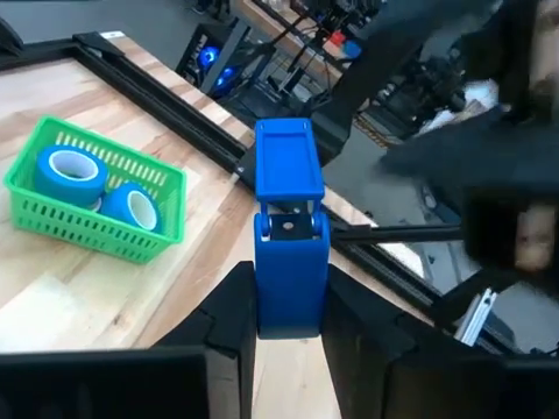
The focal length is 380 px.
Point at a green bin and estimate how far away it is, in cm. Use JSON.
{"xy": [42, 214], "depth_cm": 31.7}
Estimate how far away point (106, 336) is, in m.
0.311
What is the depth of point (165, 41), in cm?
315.6
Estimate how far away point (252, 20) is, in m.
1.652
